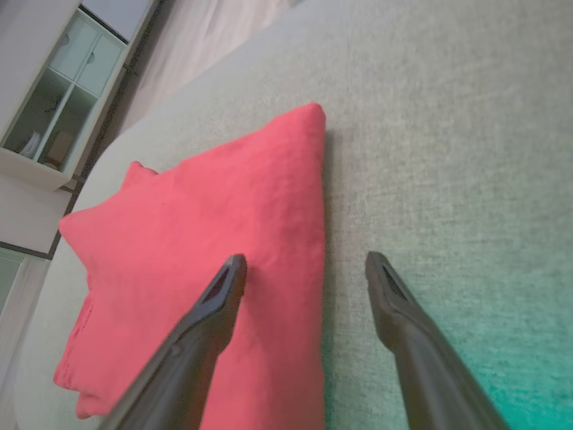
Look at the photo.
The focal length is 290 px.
Give me the depth of the point at column 310, row 307. Round it. Use a full sentence.
The camera sees the point at column 310, row 307 at a depth of 10 centimeters.

Guess how far the point at column 541, row 197 is from the lens. Round it. Use a full sentence.
The depth at the point at column 541, row 197 is 8 centimeters.

distance camera the point at column 234, row 402
Round it. Use a full sentence.
The distance between the lens and the point at column 234, row 402 is 9 centimeters.

Can you tell how far the point at column 24, row 181 is from the camera? Round it. Use a full sentence.
Measured from the camera, the point at column 24, row 181 is 176 centimeters away.

Distance from the point at column 541, row 197 to the point at column 234, row 402? Round it. Use a full sentence.
The Euclidean distance from the point at column 234, row 402 to the point at column 541, row 197 measures 12 centimeters.

So how far away from us is the point at column 145, row 60 in this picture? Round it. Use a full sentence.
Measured from the camera, the point at column 145, row 60 is 225 centimeters away.

